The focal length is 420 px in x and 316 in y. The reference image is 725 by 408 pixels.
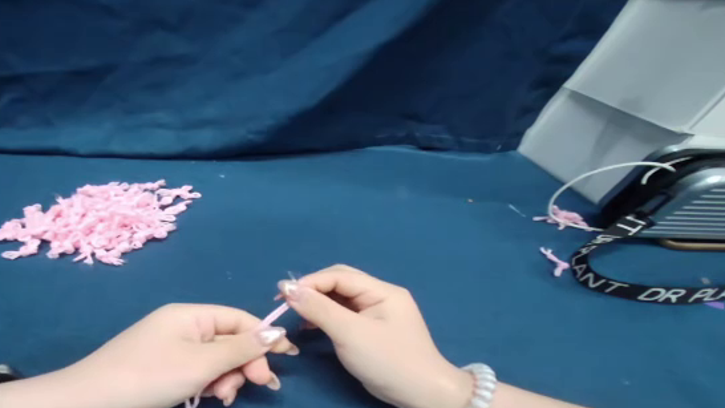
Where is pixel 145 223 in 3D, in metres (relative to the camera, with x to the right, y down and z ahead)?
(-0.200, 0.019, 0.367)

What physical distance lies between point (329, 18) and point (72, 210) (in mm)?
391

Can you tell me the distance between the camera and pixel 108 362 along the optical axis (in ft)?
0.516

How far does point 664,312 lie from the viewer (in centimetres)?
41.8

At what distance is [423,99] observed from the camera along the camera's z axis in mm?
690

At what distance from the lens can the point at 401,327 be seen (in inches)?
8.95

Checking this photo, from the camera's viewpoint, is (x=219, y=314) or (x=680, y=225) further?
(x=680, y=225)

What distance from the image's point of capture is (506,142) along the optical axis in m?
0.766

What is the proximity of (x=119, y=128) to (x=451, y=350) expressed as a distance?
53.8 centimetres

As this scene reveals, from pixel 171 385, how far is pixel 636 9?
0.704 meters

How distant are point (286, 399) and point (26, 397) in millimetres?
146

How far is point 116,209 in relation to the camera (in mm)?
367

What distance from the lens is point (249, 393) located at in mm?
222

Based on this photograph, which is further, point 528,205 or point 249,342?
point 528,205

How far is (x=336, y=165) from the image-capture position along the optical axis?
25.36 inches

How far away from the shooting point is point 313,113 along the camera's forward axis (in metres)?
0.596

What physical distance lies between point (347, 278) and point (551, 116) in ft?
1.985

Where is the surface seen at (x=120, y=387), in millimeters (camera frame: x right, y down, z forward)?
(-105, 105, 149)

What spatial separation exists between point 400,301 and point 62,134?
0.558m

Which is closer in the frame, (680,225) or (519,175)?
(680,225)

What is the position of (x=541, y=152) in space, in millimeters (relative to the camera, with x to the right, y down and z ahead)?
(261, -91, 771)

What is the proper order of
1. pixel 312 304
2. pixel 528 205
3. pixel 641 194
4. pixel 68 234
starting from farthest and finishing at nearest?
pixel 528 205, pixel 641 194, pixel 68 234, pixel 312 304

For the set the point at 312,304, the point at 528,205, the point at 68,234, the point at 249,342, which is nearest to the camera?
the point at 249,342
